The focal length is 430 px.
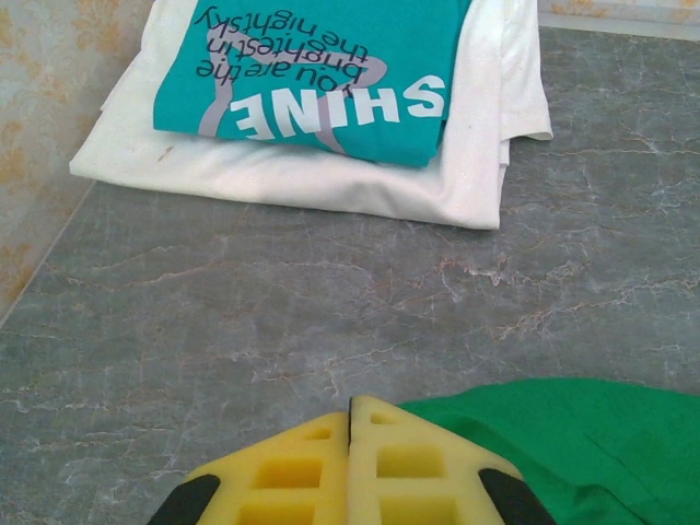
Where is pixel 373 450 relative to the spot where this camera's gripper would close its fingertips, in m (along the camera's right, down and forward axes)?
(0.004, -0.004, -0.023)

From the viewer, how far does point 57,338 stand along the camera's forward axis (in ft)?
0.90

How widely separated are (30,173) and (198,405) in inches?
9.50

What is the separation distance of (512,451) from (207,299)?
0.630 ft

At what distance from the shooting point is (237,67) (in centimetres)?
29.7

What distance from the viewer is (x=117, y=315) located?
27.5 centimetres

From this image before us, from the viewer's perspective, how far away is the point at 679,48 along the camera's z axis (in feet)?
0.99

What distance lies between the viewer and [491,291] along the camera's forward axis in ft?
0.81

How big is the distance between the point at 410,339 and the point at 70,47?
350 mm

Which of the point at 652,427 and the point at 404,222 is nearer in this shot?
the point at 652,427

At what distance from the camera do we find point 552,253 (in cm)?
25.1

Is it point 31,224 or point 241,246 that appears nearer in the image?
point 241,246

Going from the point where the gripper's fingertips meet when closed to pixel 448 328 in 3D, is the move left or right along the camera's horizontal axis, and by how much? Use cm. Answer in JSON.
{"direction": "right", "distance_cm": 5.7}

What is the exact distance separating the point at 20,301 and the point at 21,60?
0.17 m

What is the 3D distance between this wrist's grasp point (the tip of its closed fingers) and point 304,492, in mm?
35

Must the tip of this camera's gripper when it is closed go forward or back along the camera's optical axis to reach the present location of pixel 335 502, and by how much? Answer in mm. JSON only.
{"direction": "back", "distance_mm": 37}

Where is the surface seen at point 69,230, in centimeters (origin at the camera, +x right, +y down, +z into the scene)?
(-20.0, -2.4, 30.9)

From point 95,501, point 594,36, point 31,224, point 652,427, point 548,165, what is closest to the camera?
point 652,427

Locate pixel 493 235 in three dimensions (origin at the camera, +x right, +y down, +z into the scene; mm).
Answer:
(91, -17, 261)

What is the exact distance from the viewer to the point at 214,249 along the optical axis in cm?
28.5

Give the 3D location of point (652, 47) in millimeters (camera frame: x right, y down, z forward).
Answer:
(220, -154, 305)

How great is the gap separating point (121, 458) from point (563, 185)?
0.31 m

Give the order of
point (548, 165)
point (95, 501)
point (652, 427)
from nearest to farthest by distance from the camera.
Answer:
point (652, 427) < point (95, 501) < point (548, 165)

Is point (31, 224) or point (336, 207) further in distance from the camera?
point (31, 224)

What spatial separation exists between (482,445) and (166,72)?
0.34 metres

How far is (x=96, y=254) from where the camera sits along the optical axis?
0.977ft

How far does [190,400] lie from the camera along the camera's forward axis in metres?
0.24
